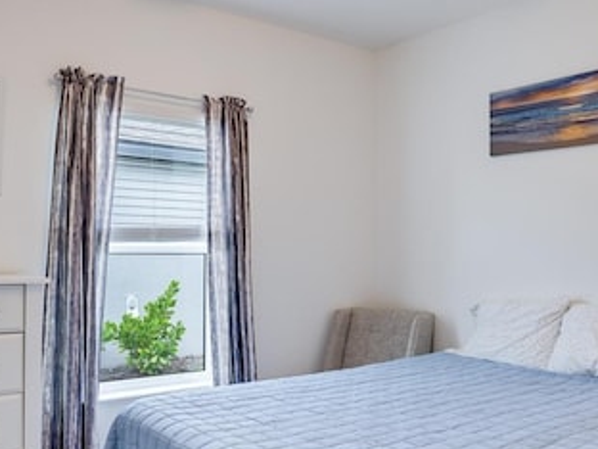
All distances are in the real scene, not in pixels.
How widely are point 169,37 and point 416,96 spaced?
5.40 feet

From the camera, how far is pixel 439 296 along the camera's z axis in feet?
12.9

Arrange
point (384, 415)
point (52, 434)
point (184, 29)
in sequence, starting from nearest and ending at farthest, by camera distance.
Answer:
point (384, 415) → point (52, 434) → point (184, 29)

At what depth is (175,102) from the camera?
3.55 metres

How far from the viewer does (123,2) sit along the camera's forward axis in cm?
340

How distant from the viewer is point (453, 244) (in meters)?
3.84

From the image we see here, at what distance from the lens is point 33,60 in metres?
3.16

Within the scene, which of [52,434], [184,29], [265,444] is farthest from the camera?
[184,29]

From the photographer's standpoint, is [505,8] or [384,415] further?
[505,8]

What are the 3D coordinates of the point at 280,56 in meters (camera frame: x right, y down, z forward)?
(-0.11, -1.08, 3.99)

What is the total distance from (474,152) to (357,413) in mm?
2073

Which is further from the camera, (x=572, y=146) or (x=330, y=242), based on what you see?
(x=330, y=242)

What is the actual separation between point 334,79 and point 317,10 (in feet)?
2.14

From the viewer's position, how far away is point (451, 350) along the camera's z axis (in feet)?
11.8

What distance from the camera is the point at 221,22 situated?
3736 mm

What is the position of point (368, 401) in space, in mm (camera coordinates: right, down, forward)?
(277, 697, 2394)

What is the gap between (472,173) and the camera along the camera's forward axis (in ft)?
12.3

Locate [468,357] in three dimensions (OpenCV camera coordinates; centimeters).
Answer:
(92, 72, 327)

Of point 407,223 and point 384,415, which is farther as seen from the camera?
point 407,223

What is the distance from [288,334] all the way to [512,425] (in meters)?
2.07

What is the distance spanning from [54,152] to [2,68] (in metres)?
0.46

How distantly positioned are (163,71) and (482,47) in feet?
6.17

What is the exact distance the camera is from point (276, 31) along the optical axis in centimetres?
397
